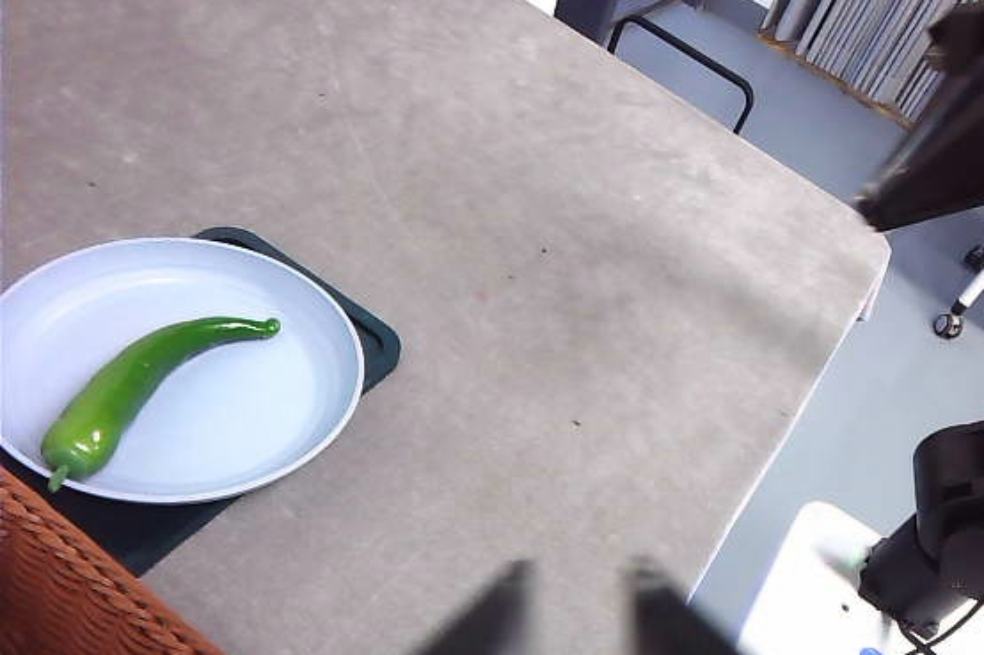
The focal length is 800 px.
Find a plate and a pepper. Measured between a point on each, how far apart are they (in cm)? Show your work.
Plate: pixel (249, 439), depth ≈ 47.4 cm
Pepper: pixel (134, 384), depth ≈ 45.6 cm
Offset in the image plane ≈ 6.5 cm
Depth offset = 47.4 − 45.6 = 1.8 cm
Total distance = √(offset in the image plane² + depth offset²) = √(6.5² + 1.8²) = 6.7 cm
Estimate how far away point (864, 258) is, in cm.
86.7
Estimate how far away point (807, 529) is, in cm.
57.6
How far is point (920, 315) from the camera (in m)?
2.369
